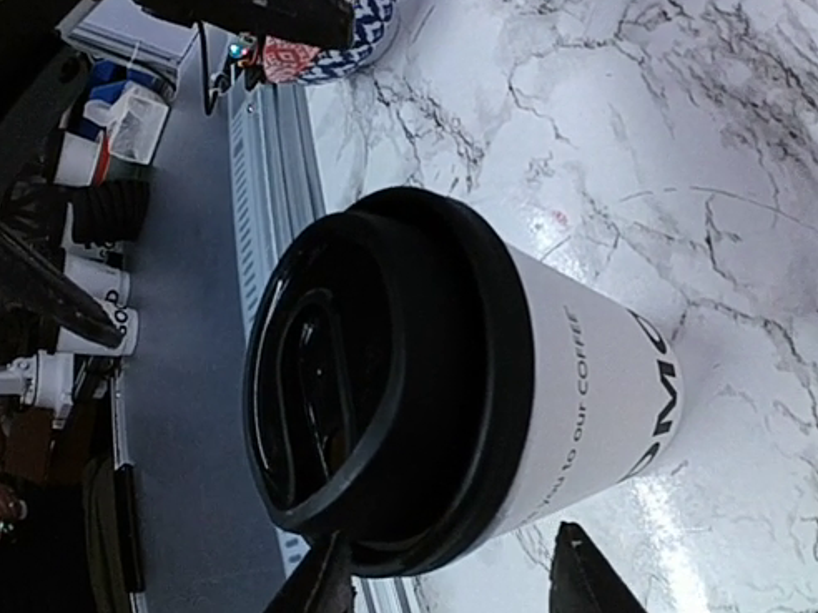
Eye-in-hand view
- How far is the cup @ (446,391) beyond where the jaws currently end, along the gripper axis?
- approx. 0.6 inches
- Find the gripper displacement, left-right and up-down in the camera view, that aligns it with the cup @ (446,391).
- left 0.0 inches, then up 1.1 inches
